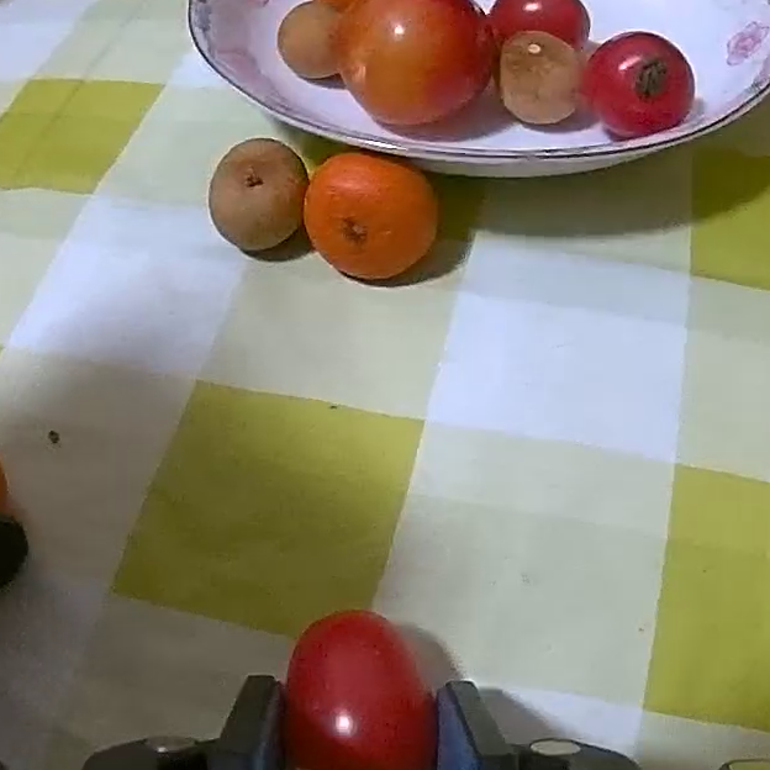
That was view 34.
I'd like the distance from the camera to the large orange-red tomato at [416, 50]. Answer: 224 millimetres
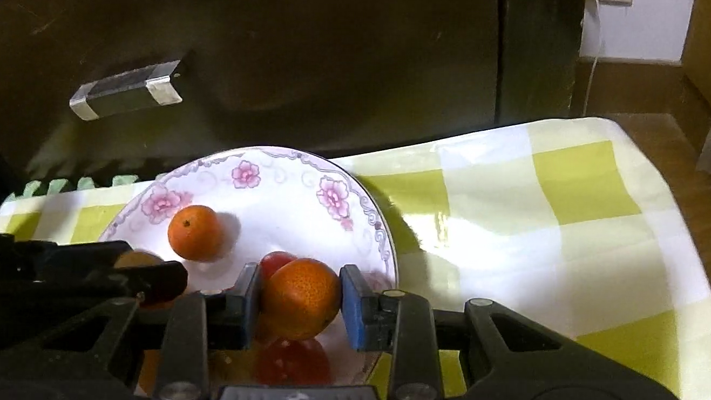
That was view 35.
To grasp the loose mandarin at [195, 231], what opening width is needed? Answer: 35 millimetres
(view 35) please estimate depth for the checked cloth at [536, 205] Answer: 193 millimetres
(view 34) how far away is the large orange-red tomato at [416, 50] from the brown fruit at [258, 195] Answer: 59 millimetres
